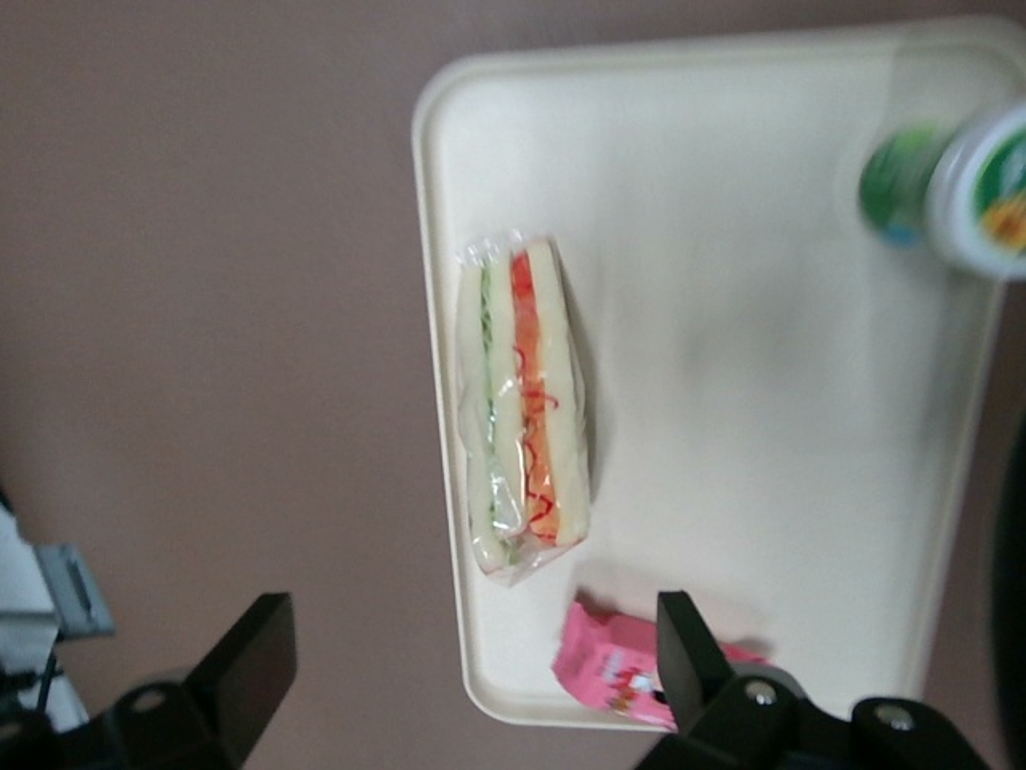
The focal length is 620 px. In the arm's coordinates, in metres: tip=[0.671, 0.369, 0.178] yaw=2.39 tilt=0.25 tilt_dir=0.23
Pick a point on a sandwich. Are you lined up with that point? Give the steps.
Sandwich: at (523, 409)
Going straight down, the gripper lands at: (540, 403)
Offset right in the picture ≈ -0.007 m
Offset up in the picture ≈ -0.003 m
Picture right, in the arm's axes = (cos(yaw), sin(yaw)) = (cos(2.39), sin(2.39)) = (-0.731, 0.683)
Picture up, in the arm's axes = (-sin(yaw), cos(yaw)) = (-0.683, -0.731)
Move = offset right · picture right + offset up · picture up = -0.007 · (-0.731, 0.683) + (-0.003) · (-0.683, -0.731) = (0.007, -0.003) m
Goal = tip + move = (0.671, 0.369) + (0.007, -0.003) = (0.678, 0.366) m
Distance to move = √(0.007² + (-0.003)²) = 0.008 m
Lined up (within 0.02 m)? 0.008 < 0.02, so yes
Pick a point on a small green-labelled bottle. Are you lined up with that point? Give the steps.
Small green-labelled bottle: at (962, 185)
Going straight down, the gripper lands at: (540, 403)
Offset right in the picture ≈ 0.145 m
Offset up in the picture ≈ 0.094 m
Picture right, in the arm's axes = (cos(yaw), sin(yaw)) = (cos(2.39), sin(2.39)) = (-0.731, 0.683)
Picture up, in the arm's axes = (-sin(yaw), cos(yaw)) = (-0.683, -0.731)
Move = offset right · picture right + offset up · picture up = 0.145 · (-0.731, 0.683) + 0.094 · (-0.683, -0.731) = (-0.170, 0.030) m
Goal = tip + move = (0.671, 0.369) + (-0.170, 0.030) = (0.501, 0.399) m
Distance to move = √((-0.170)² + 0.030²) = 0.173 m
Lined up (within 0.02 m)? 0.173 ≥ 0.02, so no
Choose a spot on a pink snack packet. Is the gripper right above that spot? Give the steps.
Pink snack packet: at (616, 671)
Going straight down, the gripper lands at: (540, 403)
Offset right in the picture ≈ 0.040 m
Offset up in the picture ≈ -0.163 m
Picture right, in the arm's axes = (cos(yaw), sin(yaw)) = (cos(2.39), sin(2.39)) = (-0.731, 0.683)
Picture up, in the arm's axes = (-sin(yaw), cos(yaw)) = (-0.683, -0.731)
Move = offset right · picture right + offset up · picture up = 0.040 · (-0.731, 0.683) + (-0.163) · (-0.683, -0.731) = (0.082, 0.146) m
Goal = tip + move = (0.671, 0.369) + (0.082, 0.146) = (0.753, 0.515) m
Distance to move = √(0.082² + 0.146²) = 0.167 m
Lined up (within 0.02 m)? 0.167 ≥ 0.02, so no
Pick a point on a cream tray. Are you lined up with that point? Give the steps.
Cream tray: at (723, 321)
Going straight down, the gripper lands at: (540, 403)
Offset right in the picture ≈ 0.086 m
Offset up in the picture ≈ 0.030 m
Picture right, in the arm's axes = (cos(yaw), sin(yaw)) = (cos(2.39), sin(2.39)) = (-0.731, 0.683)
Picture up, in the arm's axes = (-sin(yaw), cos(yaw)) = (-0.683, -0.731)
Move = offset right · picture right + offset up · picture up = 0.086 · (-0.731, 0.683) + 0.030 · (-0.683, -0.731) = (-0.083, 0.037) m
Goal = tip + move = (0.671, 0.369) + (-0.083, 0.037) = (0.588, 0.406) m
Distance to move = √((-0.083)² + 0.037²) = 0.091 m
Lined up (within 0.02 m)? 0.091 ≥ 0.02, so no
